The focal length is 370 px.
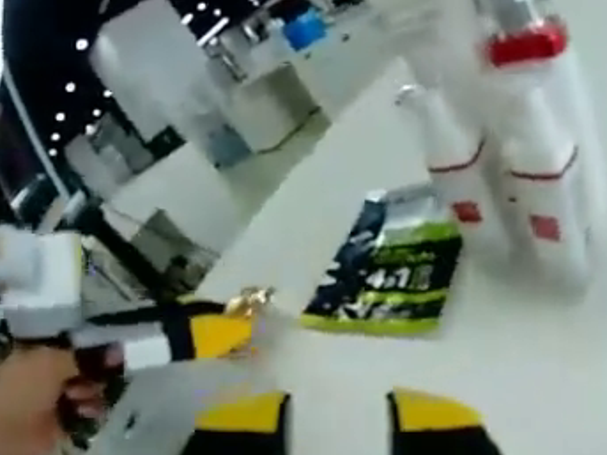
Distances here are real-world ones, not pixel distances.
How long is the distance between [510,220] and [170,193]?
6.236 ft

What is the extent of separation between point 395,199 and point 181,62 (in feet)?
14.877

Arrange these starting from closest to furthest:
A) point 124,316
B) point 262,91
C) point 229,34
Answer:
point 124,316 < point 262,91 < point 229,34

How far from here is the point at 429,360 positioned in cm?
19.3

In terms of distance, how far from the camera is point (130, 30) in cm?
372.4

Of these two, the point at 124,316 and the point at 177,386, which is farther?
the point at 177,386

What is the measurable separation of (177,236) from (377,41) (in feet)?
5.895

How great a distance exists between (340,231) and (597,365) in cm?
26.0

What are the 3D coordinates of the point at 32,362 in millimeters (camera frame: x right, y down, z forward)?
(-181, 87, 184)

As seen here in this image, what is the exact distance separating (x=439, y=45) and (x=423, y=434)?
0.514ft

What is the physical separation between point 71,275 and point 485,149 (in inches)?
10.21

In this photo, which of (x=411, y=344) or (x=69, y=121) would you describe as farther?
(x=69, y=121)

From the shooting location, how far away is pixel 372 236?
0.312 metres

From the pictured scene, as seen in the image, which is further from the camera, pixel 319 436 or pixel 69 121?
pixel 69 121

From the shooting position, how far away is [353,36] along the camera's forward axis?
7.600 feet

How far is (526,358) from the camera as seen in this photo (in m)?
0.154

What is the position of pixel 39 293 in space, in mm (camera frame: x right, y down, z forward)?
(-174, 42, 195)

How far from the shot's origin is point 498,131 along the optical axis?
140 millimetres

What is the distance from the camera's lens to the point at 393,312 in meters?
0.234

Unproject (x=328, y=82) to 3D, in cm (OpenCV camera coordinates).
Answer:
(17.7, -112.7, 272.1)

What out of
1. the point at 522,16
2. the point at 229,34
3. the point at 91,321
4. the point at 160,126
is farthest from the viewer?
the point at 229,34

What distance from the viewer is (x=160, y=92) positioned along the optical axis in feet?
12.876

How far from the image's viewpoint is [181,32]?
4.087 metres
